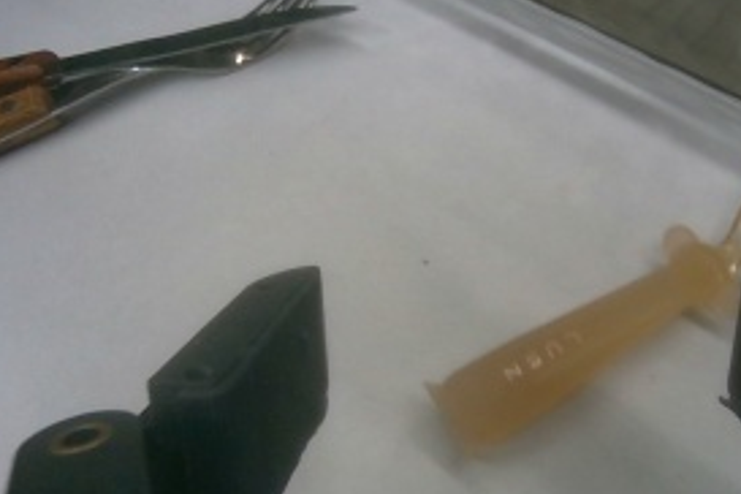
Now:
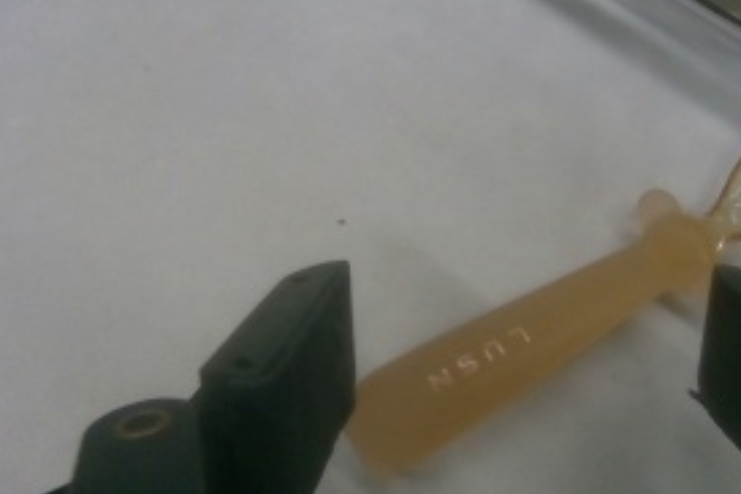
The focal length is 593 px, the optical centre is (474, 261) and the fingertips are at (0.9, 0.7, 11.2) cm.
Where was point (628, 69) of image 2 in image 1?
[650, 136]
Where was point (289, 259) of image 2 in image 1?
[383, 292]
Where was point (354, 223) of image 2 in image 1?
[435, 263]
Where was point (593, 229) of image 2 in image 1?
[626, 260]
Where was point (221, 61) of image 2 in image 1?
[327, 145]
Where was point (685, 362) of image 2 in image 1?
[713, 370]
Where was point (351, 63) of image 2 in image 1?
[428, 142]
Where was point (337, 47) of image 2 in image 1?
[417, 131]
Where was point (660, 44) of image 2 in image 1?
[675, 117]
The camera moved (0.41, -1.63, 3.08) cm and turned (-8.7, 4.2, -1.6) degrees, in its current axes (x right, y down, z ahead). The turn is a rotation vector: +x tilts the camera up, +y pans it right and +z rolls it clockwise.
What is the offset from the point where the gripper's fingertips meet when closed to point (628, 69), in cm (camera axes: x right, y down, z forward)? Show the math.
Same point in image 1: (650, 136)
Lens distortion: small
Without the rotation = (650, 136) rotated by (8.7, -4.2, 1.6) degrees = (615, 46)
Disparity in y = 46 - 69 = -23 px
Pixels from centre = 46 - 261 = -215 px
Depth = (focal length * move down - pixels from centre * move ahead) / disparity = (593 * (-1.63) - (-215) * 3.08) / (-23) = (-966.59 - (-662.2)) / (-23) = -304.39 / (-23) = 13.2 cm
Right of the camera = (x - centre x) * depth / focal length = (628 - 474) * 13.2 / 593 = 3.4 cm
Down from the camera = (y - centre y) * depth / focal length = (69 - 261) * 13.2 / 593 = -4.3 cm
From the fingertips = (right, down, depth) - fingertips = (3.4, -4.3, 13.2) - (0.9, 0.7, 11.2) = (2.5, -5.0, 2.0) cm
If I closed now, would that point be between the fingertips? no
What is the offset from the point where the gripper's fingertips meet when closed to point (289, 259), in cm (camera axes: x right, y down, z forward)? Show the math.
Same point in image 1: (383, 292)
Lens distortion: small
Without the rotation = (383, 292) rotated by (8.7, -4.2, 1.6) degrees = (338, 198)
Disparity in y = 198 - 259 = -61 px
Pixels from centre = 198 - 261 = -63 px
Depth = (focal length * move down - pixels from centre * move ahead) / disparity = (593 * (-1.63) - (-63) * 3.08) / (-61) = (-966.59 - (-194.04)) / (-61) = -772.55 / (-61) = 12.7 cm
Right of the camera = (x - centre x) * depth / focal length = (289 - 474) * 12.7 / 593 = -4.0 cm
Down from the camera = (y - centre y) * depth / focal length = (259 - 261) * 12.7 / 593 = 0.0 cm
From the fingertips = (right, down, depth) - fingertips = (-4.0, 0.0, 12.7) - (0.9, 0.7, 11.2) = (-4.9, -0.7, 1.5) cm
If I closed now, would that point be between the fingertips? no
